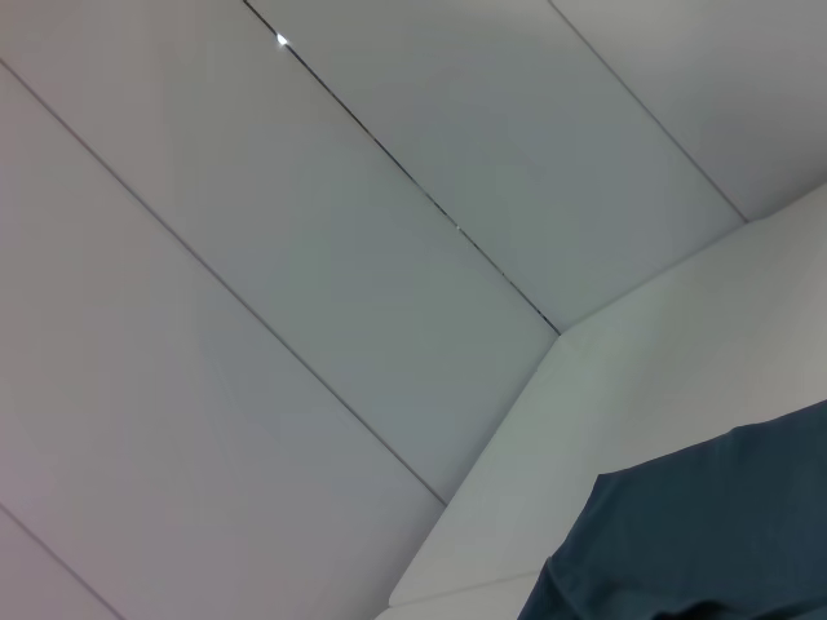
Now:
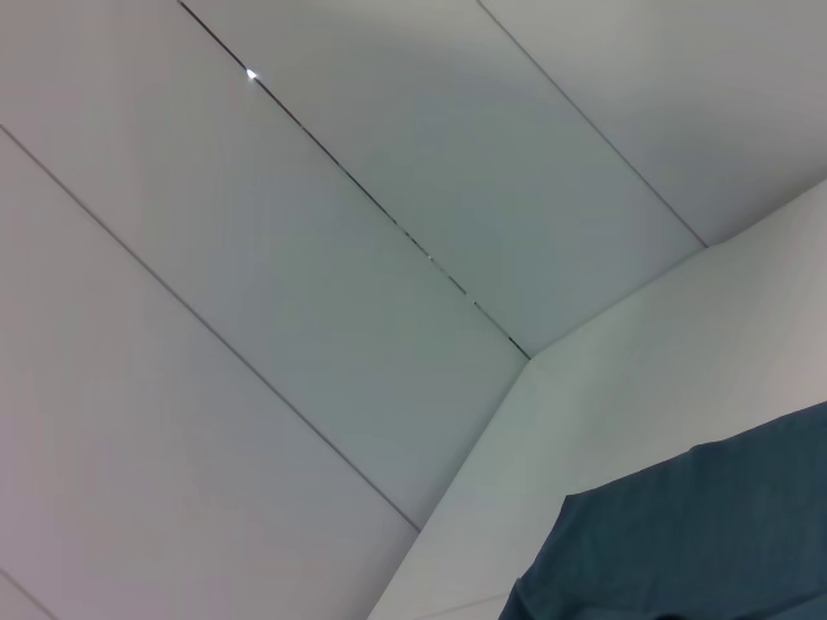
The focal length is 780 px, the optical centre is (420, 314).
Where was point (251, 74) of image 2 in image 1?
[281, 40]
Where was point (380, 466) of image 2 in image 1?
[407, 440]
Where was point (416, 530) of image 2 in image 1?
[443, 504]
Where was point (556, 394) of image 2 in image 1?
[587, 371]
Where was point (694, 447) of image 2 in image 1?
[735, 428]
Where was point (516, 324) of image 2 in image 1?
[547, 299]
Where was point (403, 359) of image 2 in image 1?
[432, 333]
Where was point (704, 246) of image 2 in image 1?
[746, 221]
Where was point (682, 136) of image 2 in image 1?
[726, 106]
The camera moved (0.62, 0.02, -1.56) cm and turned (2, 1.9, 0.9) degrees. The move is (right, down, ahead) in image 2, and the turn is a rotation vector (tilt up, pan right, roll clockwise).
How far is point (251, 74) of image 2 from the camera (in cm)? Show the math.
Match in image 1: (281, 40)
Lens distortion: small
Without the rotation = (281, 40) rotated by (-2, -1.9, -0.9) degrees = (252, 71)
Disparity in y = 71 − 74 = -3 px, too small to triangulate
Depth ≈ 130.8 cm
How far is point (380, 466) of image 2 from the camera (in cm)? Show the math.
Match in image 1: (407, 440)
Lens distortion: small
Without the rotation = (407, 440) rotated by (-2, -1.9, -0.9) degrees = (383, 469)
Disparity in x = 383 − 380 = 3 px, too small to triangulate
Depth ≈ 121.6 cm
